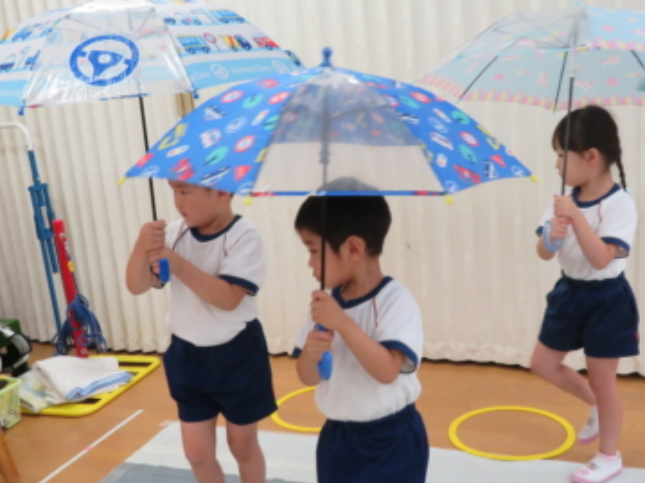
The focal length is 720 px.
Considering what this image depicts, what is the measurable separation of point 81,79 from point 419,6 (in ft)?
5.99

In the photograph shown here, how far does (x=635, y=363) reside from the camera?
121 inches

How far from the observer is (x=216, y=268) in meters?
1.85

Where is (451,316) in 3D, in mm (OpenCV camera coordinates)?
(608, 356, 3368)

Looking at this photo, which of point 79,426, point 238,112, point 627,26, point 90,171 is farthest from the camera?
point 90,171

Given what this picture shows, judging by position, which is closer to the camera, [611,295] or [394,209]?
[611,295]

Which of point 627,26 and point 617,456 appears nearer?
point 627,26

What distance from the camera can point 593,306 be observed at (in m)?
2.19

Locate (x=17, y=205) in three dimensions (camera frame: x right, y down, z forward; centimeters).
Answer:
(-169, -20, 405)

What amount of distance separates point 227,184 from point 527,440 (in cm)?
190

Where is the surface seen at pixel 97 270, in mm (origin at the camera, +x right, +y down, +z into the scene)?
(-1225, 160, 3964)

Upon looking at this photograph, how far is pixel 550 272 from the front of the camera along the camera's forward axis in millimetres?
3135

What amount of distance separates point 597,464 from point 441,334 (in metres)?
1.19

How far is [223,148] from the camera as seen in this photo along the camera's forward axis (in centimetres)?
124

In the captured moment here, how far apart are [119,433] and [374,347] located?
1.93 metres

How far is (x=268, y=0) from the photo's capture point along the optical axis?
3369mm

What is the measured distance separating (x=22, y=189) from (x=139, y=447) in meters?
1.87

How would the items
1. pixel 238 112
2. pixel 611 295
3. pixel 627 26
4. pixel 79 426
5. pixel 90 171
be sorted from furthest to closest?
pixel 90 171 > pixel 79 426 > pixel 611 295 > pixel 627 26 > pixel 238 112

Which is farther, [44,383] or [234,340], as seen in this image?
[44,383]

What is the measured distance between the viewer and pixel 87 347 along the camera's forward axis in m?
3.90

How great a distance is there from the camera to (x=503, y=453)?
253cm

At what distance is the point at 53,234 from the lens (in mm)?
3778

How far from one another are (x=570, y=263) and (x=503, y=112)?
1.07 metres
